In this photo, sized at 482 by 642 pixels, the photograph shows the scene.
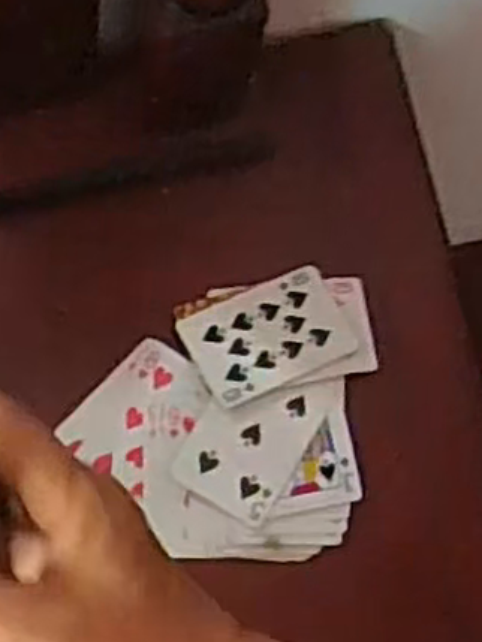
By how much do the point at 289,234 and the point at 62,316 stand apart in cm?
13.6

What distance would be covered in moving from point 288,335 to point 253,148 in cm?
10.3

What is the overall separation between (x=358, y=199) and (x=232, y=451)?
0.164 m

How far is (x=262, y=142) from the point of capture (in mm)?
586

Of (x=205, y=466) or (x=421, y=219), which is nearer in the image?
(x=205, y=466)

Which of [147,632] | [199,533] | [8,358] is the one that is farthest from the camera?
[8,358]

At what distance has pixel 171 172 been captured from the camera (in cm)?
58.4

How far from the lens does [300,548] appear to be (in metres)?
0.546

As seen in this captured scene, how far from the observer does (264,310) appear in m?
0.578

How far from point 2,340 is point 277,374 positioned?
161 millimetres

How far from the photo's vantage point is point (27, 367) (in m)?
0.597

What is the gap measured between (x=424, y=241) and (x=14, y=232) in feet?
0.761

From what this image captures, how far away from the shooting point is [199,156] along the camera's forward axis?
1.908 feet

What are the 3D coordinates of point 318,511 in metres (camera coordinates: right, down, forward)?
(0.041, 0.100, 0.550)

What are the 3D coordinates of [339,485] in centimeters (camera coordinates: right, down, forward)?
(5.2, 8.7, 55.6)

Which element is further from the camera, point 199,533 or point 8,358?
point 8,358

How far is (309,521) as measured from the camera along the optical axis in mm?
548

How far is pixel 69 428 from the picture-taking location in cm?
55.2

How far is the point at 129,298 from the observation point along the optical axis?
23.42 inches

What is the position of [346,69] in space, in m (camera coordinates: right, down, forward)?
(0.057, -0.137, 0.607)

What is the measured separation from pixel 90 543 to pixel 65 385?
275 millimetres

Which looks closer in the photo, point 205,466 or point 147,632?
point 147,632

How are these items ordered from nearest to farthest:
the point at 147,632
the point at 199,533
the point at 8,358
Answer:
the point at 147,632, the point at 199,533, the point at 8,358
